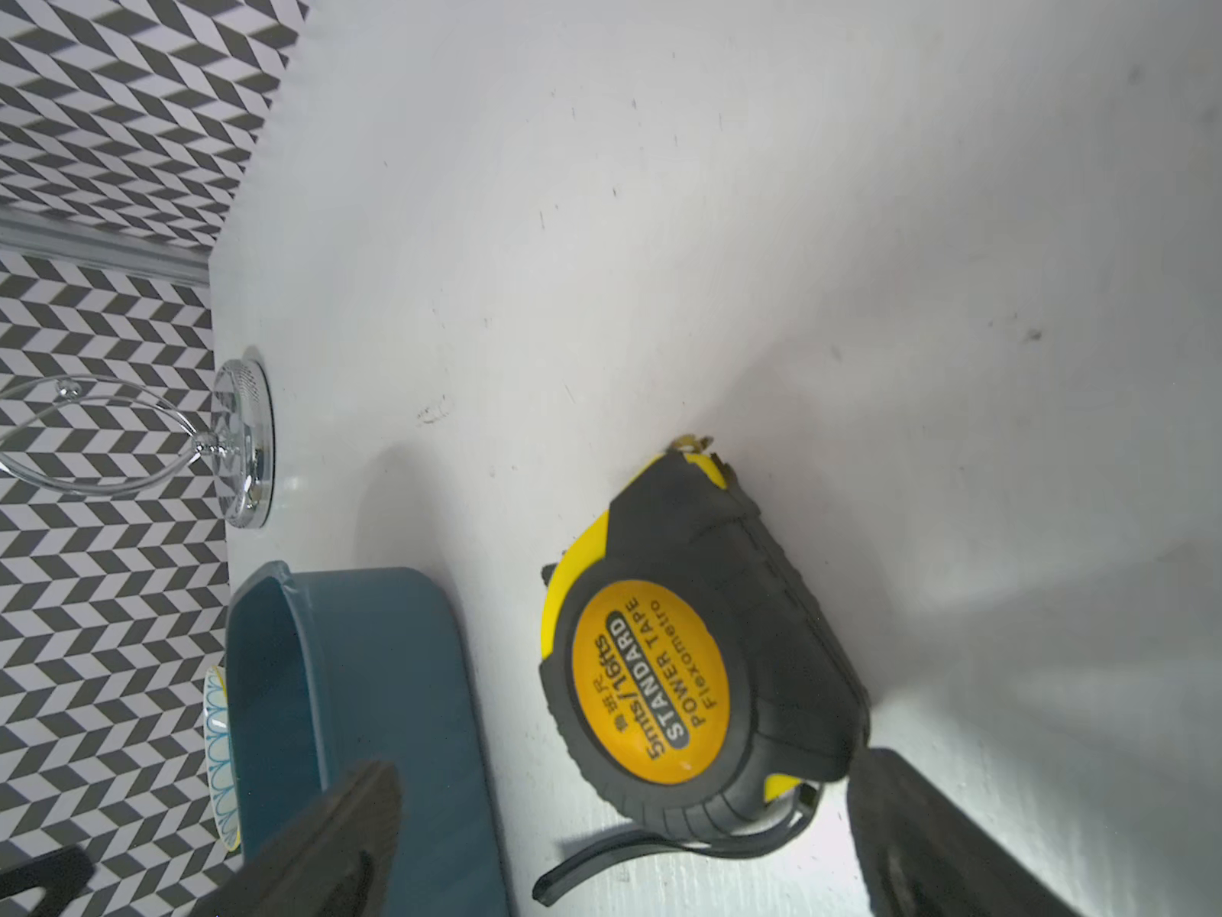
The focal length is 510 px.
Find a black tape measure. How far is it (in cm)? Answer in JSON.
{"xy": [708, 701], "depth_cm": 10.2}
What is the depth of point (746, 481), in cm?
13.1
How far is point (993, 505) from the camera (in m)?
0.097
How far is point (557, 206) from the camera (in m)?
0.177
